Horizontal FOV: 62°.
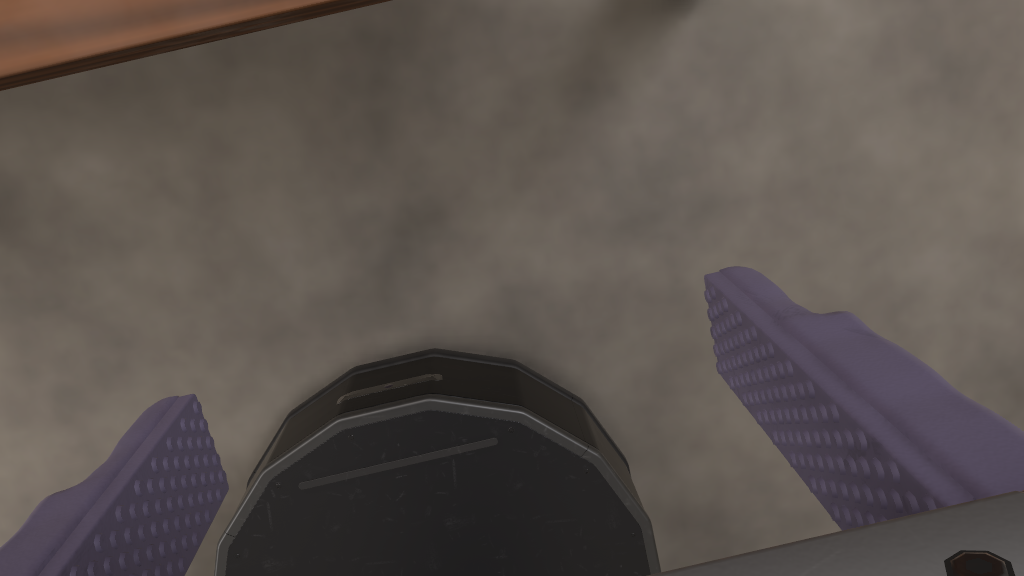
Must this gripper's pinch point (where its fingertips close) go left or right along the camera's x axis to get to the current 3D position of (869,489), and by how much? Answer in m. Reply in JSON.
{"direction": "right", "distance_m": 0.058}

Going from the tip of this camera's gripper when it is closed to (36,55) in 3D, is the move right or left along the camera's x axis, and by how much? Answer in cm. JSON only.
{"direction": "left", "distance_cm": 20.5}

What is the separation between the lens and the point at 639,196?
1.228 metres

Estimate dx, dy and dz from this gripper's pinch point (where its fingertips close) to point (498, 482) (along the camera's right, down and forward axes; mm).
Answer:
(-6, 222, 870)

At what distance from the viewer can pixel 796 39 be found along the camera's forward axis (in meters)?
1.185

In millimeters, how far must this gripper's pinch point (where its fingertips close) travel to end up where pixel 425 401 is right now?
853

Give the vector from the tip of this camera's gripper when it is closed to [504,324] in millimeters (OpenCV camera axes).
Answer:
(0, 34, 1081)

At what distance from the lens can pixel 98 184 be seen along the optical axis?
1.179m

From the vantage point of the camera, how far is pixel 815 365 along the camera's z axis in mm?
128

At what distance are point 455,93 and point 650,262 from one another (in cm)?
37.5

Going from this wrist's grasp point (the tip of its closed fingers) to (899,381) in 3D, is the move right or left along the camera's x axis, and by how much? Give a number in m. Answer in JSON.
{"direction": "right", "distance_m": 0.064}

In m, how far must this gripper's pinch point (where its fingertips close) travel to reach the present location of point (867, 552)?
0.122

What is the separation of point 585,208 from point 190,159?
561mm

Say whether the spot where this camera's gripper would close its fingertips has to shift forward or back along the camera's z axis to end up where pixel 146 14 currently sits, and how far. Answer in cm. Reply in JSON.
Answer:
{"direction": "forward", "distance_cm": 19.7}

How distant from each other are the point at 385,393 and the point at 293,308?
251 mm

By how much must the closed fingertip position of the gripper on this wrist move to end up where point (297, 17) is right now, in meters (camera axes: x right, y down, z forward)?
(-0.095, -0.154, 0.233)

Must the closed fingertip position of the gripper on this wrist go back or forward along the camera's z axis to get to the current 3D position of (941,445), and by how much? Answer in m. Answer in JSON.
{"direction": "back", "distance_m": 0.085}

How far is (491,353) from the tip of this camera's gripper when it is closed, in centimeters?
109.4

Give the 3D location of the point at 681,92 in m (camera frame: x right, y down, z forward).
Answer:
(0.239, -0.276, 1.194)

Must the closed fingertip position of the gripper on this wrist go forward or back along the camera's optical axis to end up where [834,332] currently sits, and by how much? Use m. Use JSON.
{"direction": "back", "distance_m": 0.048}
